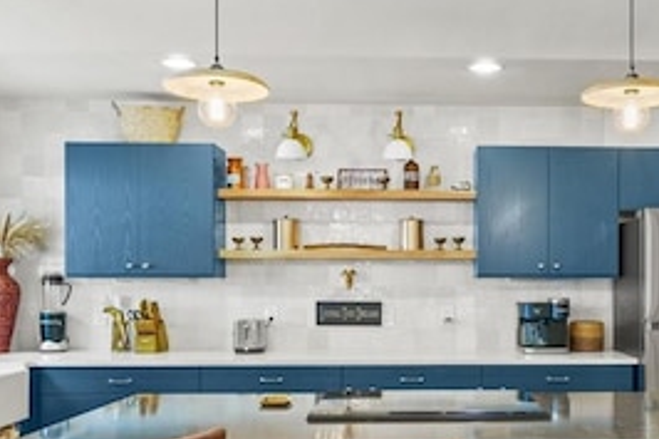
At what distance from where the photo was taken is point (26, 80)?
497cm

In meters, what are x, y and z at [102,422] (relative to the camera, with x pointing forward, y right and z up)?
(2.50, -0.66, -0.61)

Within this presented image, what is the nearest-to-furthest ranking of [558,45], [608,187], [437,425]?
[437,425]
[558,45]
[608,187]

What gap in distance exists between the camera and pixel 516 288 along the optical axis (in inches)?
201

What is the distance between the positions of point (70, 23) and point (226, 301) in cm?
193

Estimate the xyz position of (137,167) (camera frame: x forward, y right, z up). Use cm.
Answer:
(503, -109, 29)

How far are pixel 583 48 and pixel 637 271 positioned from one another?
143 cm

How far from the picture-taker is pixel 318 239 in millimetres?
5238

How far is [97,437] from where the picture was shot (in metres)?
2.26

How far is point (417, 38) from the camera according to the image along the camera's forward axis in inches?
158

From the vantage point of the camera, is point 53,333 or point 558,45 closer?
point 558,45

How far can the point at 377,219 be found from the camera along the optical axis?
520cm

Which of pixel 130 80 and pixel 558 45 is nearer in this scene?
pixel 558 45

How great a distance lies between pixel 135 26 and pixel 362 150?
165 cm

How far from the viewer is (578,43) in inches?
154

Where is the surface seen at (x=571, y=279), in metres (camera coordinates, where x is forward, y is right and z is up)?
(4.99, 1.53, -0.38)

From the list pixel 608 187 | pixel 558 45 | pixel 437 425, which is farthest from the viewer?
pixel 608 187

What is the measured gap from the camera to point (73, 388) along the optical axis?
4690mm

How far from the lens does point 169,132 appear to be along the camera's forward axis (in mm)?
5108

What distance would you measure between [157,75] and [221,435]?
3.08 metres

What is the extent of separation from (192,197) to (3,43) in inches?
49.6

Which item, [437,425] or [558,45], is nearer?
[437,425]

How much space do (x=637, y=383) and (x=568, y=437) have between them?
257 centimetres
